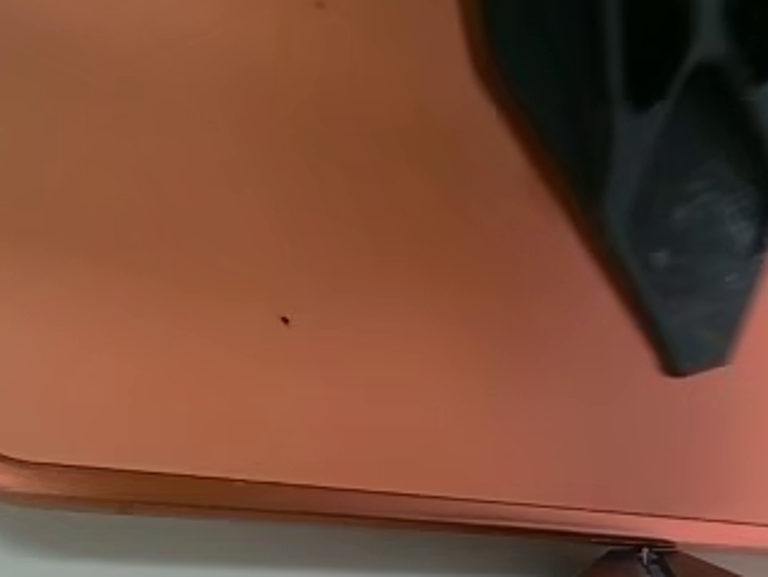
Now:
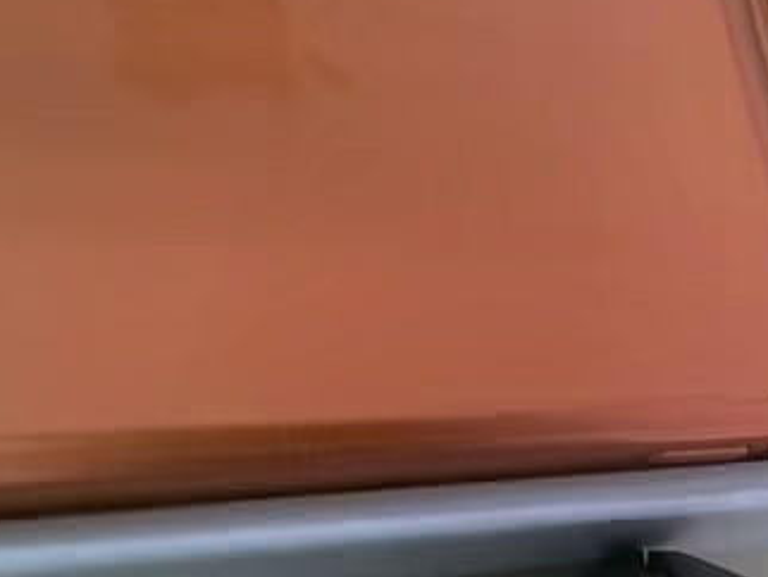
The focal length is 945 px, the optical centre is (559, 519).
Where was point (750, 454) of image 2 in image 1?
moved
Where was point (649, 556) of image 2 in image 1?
on the gripper
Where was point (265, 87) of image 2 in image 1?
out of view
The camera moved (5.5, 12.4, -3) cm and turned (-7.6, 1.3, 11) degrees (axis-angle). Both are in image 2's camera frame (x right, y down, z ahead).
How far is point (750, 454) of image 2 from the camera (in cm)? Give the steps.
Match in image 1: it moved, so can't triangulate
Depth: about 9.3 cm
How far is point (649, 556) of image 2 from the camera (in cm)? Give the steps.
Match in image 1: it moves with the camera, so can't triangulate
Depth: about 8.9 cm
